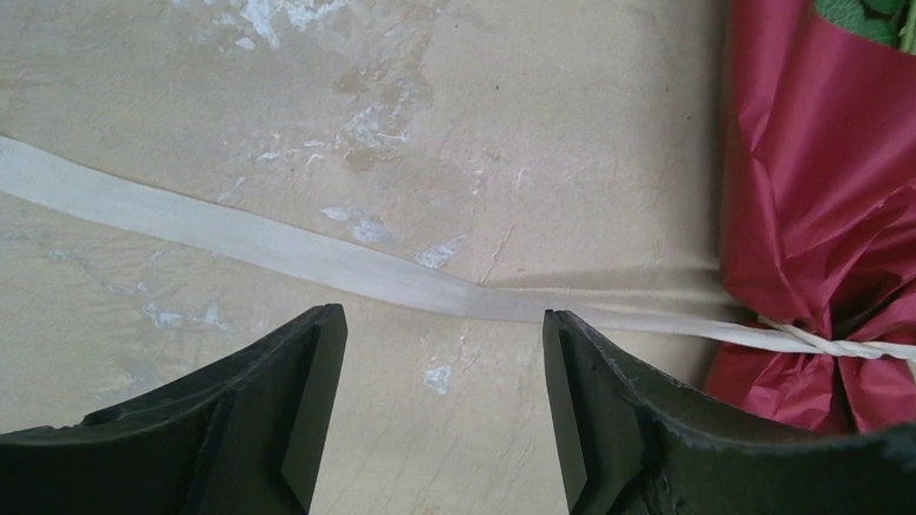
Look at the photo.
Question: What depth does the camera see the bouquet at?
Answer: 22.8 centimeters.

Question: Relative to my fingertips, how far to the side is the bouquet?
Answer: 17.6 centimeters to the right, roughly.

